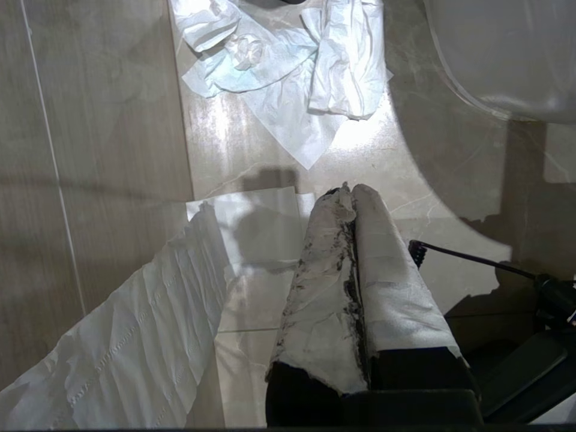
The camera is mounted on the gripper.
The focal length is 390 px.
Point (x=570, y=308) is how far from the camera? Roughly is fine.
0.39 metres
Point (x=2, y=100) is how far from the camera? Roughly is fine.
0.26 metres
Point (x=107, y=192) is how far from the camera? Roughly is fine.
0.37 metres
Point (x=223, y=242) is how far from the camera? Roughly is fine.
0.55 metres
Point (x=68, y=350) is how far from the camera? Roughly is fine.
0.15 metres
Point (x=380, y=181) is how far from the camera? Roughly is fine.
0.53 metres
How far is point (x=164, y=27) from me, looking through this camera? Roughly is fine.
0.52 metres
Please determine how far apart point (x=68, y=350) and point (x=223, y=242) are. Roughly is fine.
0.40 metres
